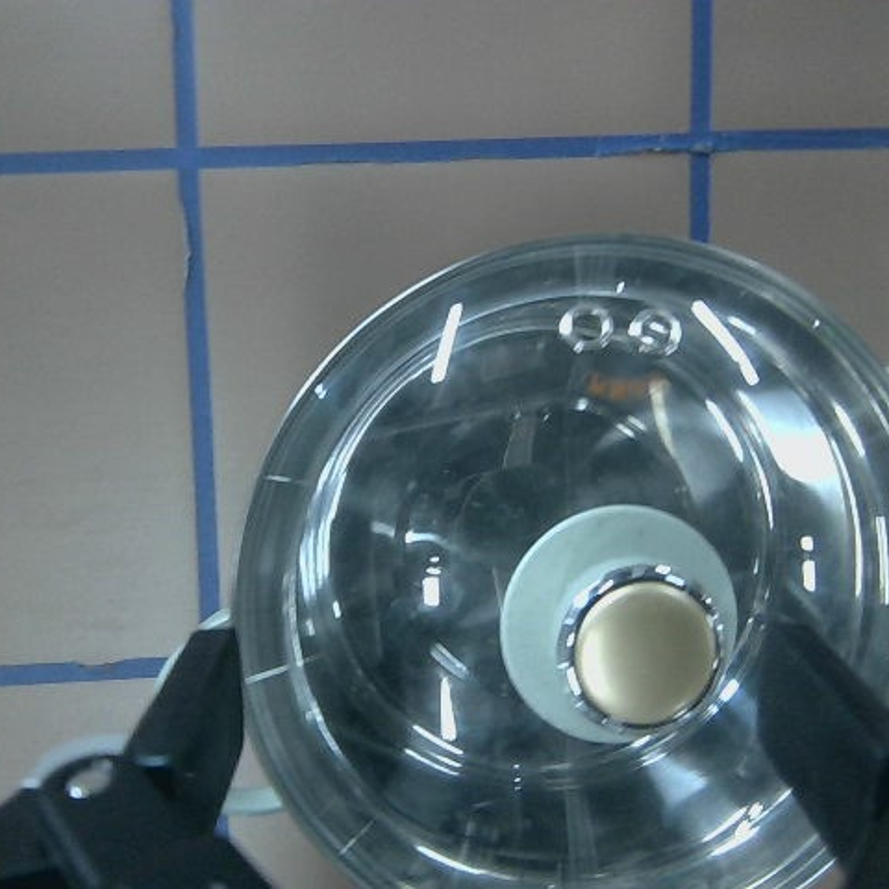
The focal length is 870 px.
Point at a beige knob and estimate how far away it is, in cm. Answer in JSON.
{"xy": [645, 652], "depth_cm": 22.6}
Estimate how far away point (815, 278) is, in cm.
41.5
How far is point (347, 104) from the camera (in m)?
0.40
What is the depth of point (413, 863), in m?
0.29
